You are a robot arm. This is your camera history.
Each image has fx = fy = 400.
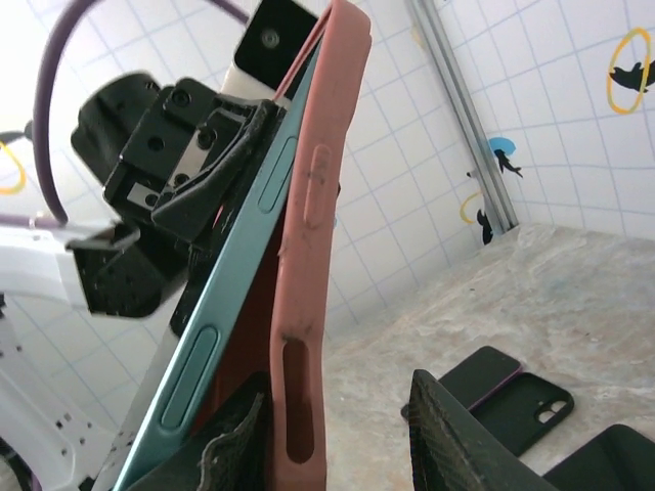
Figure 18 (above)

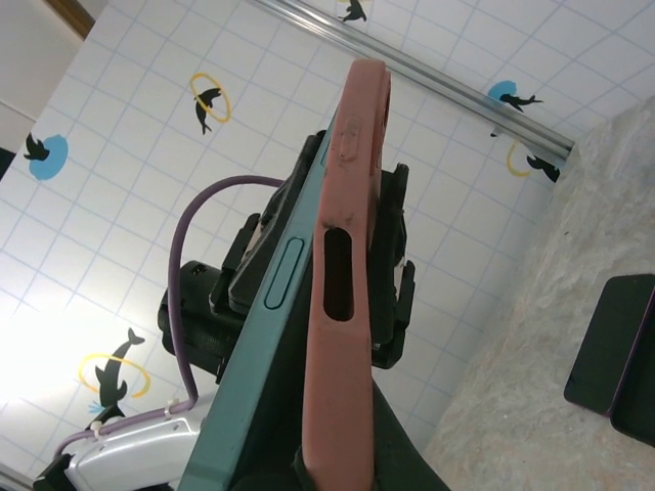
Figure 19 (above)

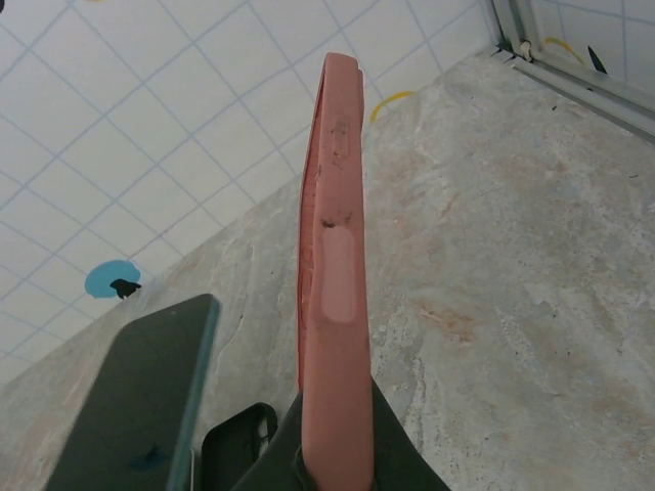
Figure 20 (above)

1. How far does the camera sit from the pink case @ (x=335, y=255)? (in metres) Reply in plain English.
The pink case @ (x=335, y=255) lies at roughly 0.077 m from the camera.
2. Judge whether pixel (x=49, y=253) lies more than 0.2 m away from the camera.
Yes
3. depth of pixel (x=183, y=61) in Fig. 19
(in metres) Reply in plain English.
In camera coordinates, pixel (x=183, y=61) in Fig. 19 has a depth of 0.789 m.
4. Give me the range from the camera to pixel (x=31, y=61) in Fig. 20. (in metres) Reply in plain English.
The camera sees pixel (x=31, y=61) in Fig. 20 at a depth of 0.407 m.
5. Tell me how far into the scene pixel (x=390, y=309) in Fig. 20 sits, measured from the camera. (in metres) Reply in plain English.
The camera is separated from pixel (x=390, y=309) in Fig. 20 by 0.311 m.
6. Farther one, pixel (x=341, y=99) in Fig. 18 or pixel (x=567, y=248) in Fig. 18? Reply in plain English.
Between pixel (x=341, y=99) in Fig. 18 and pixel (x=567, y=248) in Fig. 18, the one lying at greater depth is pixel (x=567, y=248) in Fig. 18.
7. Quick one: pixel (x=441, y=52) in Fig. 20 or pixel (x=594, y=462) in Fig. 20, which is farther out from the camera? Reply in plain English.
From the camera's viewpoint, the farther of pixel (x=594, y=462) in Fig. 20 and pixel (x=441, y=52) in Fig. 20 is pixel (x=441, y=52) in Fig. 20.
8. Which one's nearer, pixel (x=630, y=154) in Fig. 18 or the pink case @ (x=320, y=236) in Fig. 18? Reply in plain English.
In the comparison between pixel (x=630, y=154) in Fig. 18 and the pink case @ (x=320, y=236) in Fig. 18, the closer to the camera is the pink case @ (x=320, y=236) in Fig. 18.
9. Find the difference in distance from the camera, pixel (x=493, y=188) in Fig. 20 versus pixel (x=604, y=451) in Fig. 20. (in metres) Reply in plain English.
The depth of pixel (x=493, y=188) in Fig. 20 minus the depth of pixel (x=604, y=451) in Fig. 20 comes out to 0.134 m.
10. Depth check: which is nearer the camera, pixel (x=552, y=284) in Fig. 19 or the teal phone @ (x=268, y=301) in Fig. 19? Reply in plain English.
Comparing pixel (x=552, y=284) in Fig. 19 and the teal phone @ (x=268, y=301) in Fig. 19, the smaller distance from the camera belongs to the teal phone @ (x=268, y=301) in Fig. 19.
